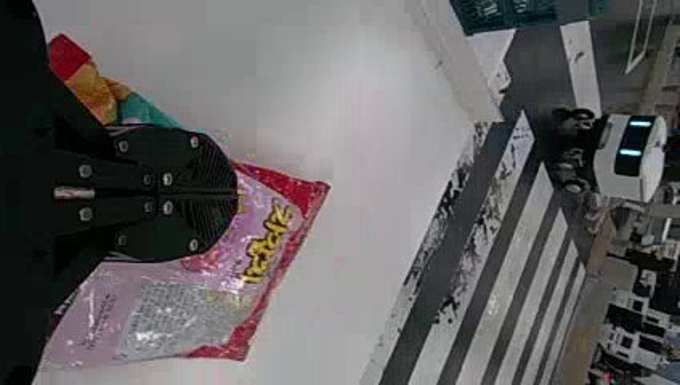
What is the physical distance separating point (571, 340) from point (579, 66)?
4.393 metres

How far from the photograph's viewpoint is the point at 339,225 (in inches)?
15.40

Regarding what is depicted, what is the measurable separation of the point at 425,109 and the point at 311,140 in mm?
192

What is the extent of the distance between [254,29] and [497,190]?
249.1 centimetres

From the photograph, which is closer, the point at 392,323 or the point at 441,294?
the point at 392,323

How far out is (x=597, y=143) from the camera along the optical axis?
2.978m

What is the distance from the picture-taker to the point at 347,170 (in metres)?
0.385

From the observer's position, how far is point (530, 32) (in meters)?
2.372

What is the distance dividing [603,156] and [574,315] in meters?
3.519

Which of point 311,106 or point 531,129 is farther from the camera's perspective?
point 531,129

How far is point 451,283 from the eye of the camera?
2252 millimetres

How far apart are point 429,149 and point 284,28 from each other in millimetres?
263

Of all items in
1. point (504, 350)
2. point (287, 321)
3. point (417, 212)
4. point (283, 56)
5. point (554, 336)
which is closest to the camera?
point (283, 56)

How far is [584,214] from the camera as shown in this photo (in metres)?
4.470

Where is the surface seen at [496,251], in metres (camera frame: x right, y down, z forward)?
(1.162, 0.463, 2.676)

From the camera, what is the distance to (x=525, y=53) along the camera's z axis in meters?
2.381

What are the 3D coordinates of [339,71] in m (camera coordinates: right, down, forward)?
(-0.006, -0.121, 0.352)

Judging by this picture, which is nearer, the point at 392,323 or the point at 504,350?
the point at 392,323

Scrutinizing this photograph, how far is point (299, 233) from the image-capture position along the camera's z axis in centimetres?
29.9

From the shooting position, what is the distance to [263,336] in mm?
347

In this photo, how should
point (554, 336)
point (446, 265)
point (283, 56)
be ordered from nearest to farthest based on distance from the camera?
point (283, 56), point (446, 265), point (554, 336)

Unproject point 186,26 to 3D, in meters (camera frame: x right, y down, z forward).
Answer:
(-0.115, -0.119, 0.250)

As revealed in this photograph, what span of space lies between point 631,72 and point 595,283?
10.791 feet
